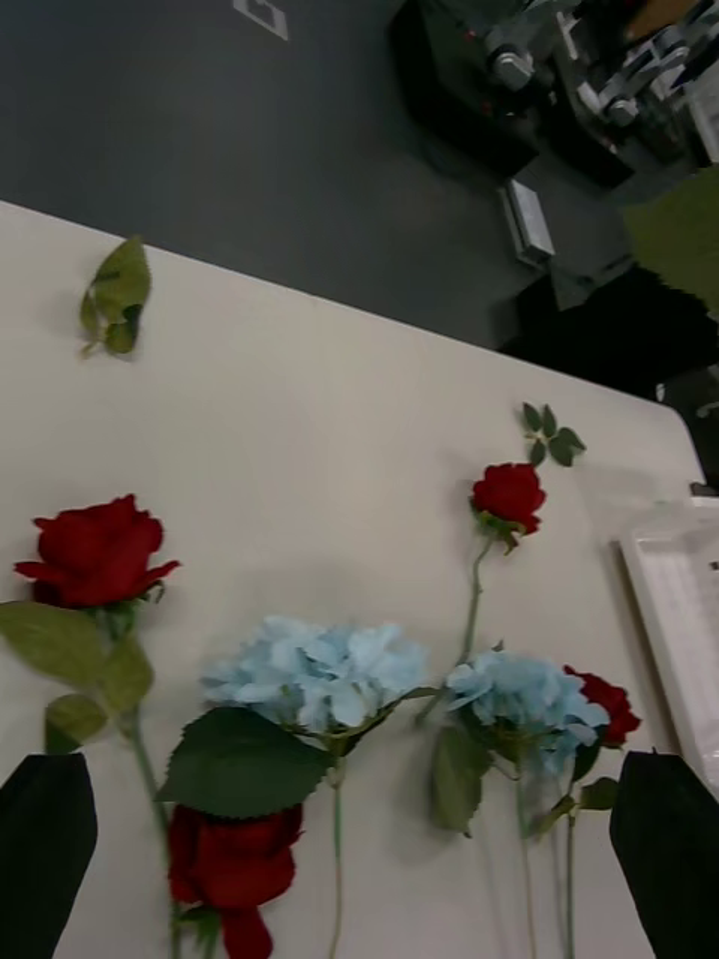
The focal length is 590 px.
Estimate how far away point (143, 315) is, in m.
0.486
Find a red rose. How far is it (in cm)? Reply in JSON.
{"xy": [113, 550], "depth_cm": 35.1}
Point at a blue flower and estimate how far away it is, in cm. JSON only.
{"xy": [310, 678], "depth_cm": 36.8}
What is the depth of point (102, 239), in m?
0.486
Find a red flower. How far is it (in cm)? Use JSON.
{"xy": [228, 866], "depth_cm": 32.6}
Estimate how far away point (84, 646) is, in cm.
35.1
